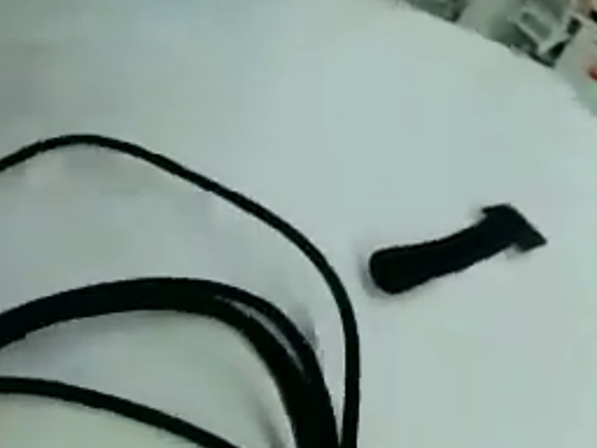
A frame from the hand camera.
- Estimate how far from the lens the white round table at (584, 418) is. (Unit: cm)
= 17.4
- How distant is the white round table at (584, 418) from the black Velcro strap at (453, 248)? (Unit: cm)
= 9.8
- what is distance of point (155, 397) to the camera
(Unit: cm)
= 12.5
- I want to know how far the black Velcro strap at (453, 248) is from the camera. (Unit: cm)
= 22.0
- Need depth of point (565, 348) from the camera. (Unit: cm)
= 20.2
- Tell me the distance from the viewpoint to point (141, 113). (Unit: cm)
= 22.1
